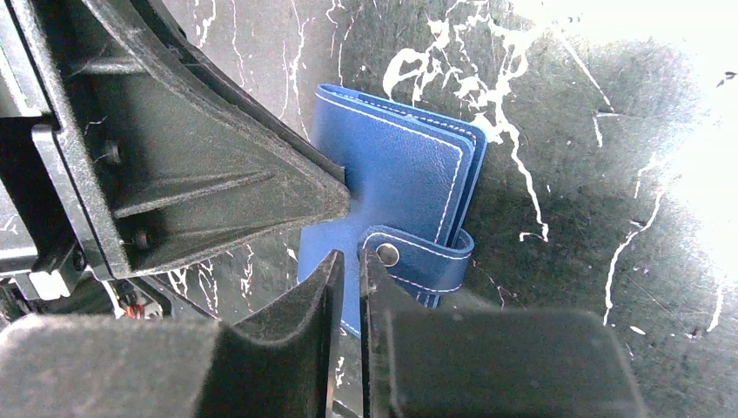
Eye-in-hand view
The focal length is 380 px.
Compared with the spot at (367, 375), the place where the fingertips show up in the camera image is higher.
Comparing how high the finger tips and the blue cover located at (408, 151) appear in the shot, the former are lower.
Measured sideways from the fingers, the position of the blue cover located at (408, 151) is 22 millimetres to the right.
